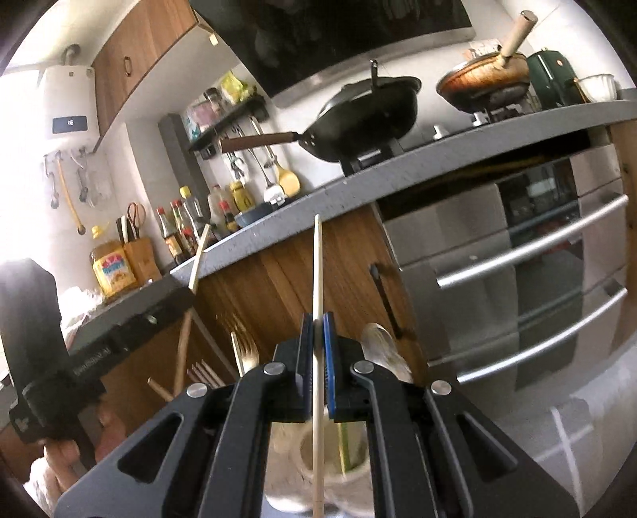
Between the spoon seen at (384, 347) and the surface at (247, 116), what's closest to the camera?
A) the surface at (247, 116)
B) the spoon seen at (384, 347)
B

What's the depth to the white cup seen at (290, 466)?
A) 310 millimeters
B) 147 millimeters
B

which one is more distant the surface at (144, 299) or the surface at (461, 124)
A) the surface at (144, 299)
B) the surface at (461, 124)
B

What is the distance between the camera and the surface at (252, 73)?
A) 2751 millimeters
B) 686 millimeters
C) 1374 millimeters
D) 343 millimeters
B

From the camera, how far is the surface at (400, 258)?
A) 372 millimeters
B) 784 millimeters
A

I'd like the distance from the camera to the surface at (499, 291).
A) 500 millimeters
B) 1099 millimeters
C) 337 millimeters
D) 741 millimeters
C

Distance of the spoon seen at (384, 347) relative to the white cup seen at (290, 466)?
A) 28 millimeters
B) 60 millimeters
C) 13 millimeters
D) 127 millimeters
D

